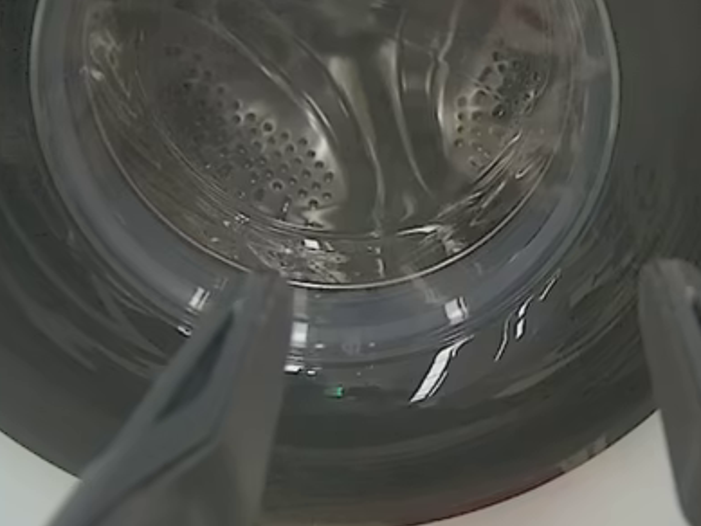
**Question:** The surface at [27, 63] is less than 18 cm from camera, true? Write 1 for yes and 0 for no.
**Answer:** 0

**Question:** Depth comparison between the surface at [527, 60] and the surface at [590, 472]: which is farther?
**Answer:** The surface at [590, 472]

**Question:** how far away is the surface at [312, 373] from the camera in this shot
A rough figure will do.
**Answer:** Around 54 cm

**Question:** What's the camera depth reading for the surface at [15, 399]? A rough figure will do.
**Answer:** Around 50 cm

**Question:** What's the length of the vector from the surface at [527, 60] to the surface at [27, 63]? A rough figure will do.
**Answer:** Around 26 cm

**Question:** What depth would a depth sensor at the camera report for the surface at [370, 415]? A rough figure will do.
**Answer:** Around 52 cm

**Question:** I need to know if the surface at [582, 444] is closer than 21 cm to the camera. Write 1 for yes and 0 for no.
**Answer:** 0

